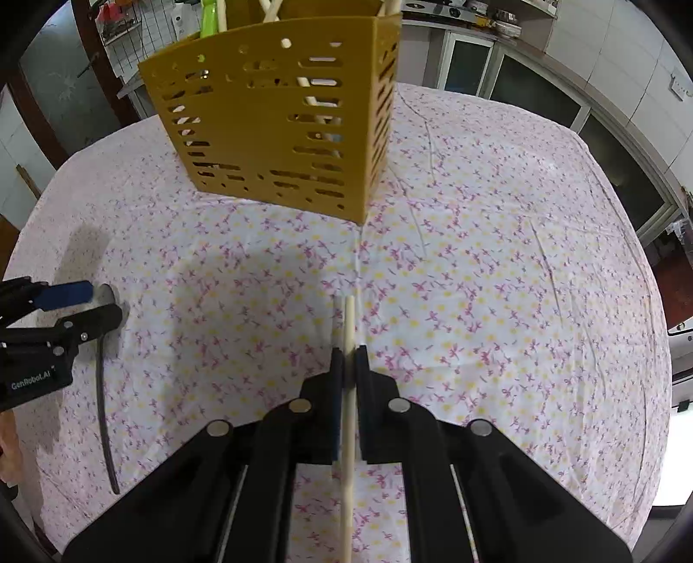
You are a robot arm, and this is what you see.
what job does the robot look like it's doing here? It looks like it's picking up utensils from the table, probably to put them in a holder.
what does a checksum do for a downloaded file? It lets you check that the file wasn't corrupted or changed by comparing a computed value to the expected one.
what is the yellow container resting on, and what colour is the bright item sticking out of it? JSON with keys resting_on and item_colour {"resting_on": "floral tablecloth", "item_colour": "green"}
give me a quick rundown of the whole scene A table with a floral-print cloth stands in what looks like a kitchen, with a perforated mustard-yellow container of utensils at the far side. A black gripper in front has a pale thin stick between its jaws, and another black gripper on the left is at a dark, long-handled utensil. Cabinets and a tiled wall are visible behind.
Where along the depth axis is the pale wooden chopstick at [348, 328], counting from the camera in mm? Estimated at 140 millimeters.
